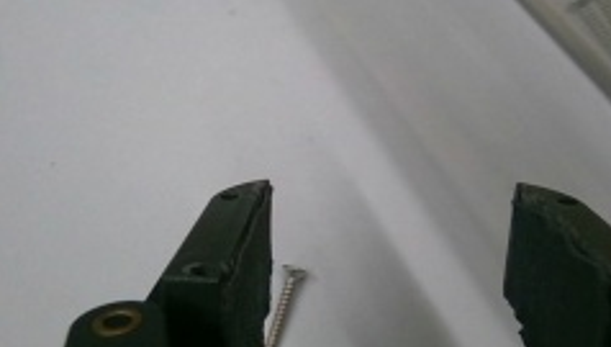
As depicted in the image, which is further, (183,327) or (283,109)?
(283,109)

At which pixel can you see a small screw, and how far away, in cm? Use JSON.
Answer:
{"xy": [283, 312], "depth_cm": 14.6}

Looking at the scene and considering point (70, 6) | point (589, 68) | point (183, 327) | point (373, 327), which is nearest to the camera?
point (183, 327)

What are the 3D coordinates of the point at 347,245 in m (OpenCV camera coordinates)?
(0.012, 0.020, 0.151)

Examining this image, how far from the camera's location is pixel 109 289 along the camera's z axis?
15.5 centimetres

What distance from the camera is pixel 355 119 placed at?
16.6 centimetres

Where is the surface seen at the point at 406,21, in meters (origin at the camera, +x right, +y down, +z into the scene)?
(0.032, -0.048, 0.177)

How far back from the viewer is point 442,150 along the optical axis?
0.158 meters

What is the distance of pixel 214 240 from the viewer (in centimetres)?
8.0

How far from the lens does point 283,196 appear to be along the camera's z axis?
159 millimetres

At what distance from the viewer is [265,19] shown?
0.603 ft

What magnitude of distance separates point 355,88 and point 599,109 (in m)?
0.071

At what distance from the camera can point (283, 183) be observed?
0.161 m

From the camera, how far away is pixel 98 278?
157 mm

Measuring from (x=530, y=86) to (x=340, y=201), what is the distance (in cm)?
6.7

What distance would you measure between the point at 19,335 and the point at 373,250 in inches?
3.87

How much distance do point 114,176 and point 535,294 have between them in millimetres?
125

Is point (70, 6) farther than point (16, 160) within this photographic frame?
Yes
